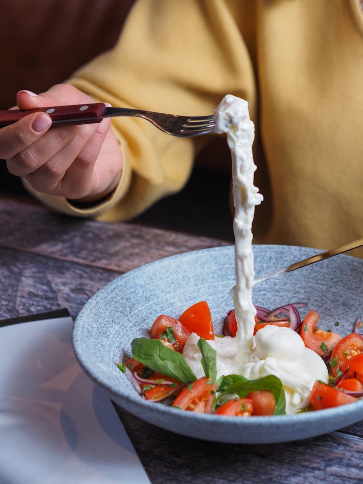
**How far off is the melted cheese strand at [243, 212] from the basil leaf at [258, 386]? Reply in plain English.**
Looks like 6.2 inches.

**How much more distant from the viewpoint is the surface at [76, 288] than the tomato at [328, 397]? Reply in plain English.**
The gap is 10.3 inches.

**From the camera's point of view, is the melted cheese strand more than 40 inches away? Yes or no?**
No

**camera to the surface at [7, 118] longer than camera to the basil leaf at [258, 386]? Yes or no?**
Yes

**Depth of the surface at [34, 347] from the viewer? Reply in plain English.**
That's 30.5 inches.

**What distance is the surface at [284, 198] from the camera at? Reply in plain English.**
Around 40.8 inches.

